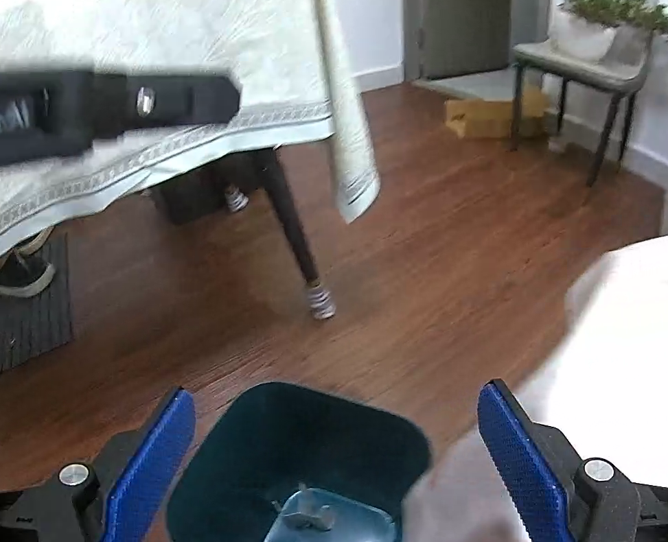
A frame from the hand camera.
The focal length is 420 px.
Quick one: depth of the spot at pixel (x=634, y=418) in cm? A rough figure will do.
14 cm

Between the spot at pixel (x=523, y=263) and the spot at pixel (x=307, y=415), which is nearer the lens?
The spot at pixel (x=307, y=415)

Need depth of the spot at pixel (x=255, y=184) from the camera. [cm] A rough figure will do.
132 cm

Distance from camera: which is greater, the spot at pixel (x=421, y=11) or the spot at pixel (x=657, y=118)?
The spot at pixel (x=421, y=11)

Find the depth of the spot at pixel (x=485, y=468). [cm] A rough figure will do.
18 cm

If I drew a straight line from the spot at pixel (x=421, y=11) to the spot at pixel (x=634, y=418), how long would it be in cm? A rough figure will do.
237 cm

